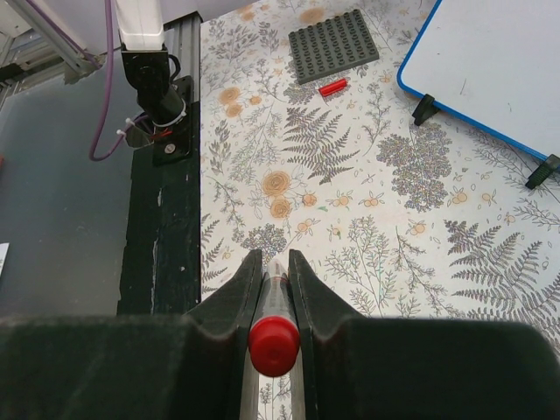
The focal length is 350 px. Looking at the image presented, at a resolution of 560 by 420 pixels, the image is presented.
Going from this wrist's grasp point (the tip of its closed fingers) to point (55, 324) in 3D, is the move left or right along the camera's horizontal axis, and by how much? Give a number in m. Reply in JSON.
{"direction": "left", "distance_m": 0.022}

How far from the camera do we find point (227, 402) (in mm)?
64

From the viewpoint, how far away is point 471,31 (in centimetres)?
39.5

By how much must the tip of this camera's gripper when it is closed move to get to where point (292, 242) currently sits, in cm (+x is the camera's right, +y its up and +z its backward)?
(1.6, -1.6, -27.1)

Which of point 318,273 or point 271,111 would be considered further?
point 271,111

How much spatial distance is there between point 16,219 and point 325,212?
0.56 meters

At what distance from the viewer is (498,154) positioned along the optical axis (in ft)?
1.29

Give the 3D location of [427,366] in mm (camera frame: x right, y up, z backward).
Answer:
(14, -14, -32)

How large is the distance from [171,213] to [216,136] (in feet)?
0.47

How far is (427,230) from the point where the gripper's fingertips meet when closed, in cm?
28.1

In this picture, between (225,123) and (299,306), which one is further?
(225,123)

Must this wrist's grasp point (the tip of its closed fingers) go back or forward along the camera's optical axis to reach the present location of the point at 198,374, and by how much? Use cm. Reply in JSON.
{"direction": "back", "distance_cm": 10.2}

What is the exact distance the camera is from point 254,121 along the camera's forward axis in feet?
1.77

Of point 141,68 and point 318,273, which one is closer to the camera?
point 318,273

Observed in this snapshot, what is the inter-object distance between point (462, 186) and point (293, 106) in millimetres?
270

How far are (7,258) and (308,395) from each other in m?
0.68

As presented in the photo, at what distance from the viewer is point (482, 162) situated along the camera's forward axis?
395 mm

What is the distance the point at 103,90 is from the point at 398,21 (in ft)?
1.95

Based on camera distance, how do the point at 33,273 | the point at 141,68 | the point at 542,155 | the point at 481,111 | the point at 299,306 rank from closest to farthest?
the point at 299,306 → the point at 542,155 → the point at 481,111 → the point at 141,68 → the point at 33,273

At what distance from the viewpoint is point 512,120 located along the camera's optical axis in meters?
0.37

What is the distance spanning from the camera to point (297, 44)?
589 millimetres

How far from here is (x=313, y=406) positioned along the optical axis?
0.07 meters

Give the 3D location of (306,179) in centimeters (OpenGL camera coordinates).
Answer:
(3.5, 4.5, -45.8)

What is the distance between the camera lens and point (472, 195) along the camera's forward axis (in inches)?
14.99

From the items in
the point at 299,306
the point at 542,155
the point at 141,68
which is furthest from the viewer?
the point at 141,68

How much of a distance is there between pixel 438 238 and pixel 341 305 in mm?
319

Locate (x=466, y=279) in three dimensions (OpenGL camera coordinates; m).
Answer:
(0.187, -0.066, -0.342)
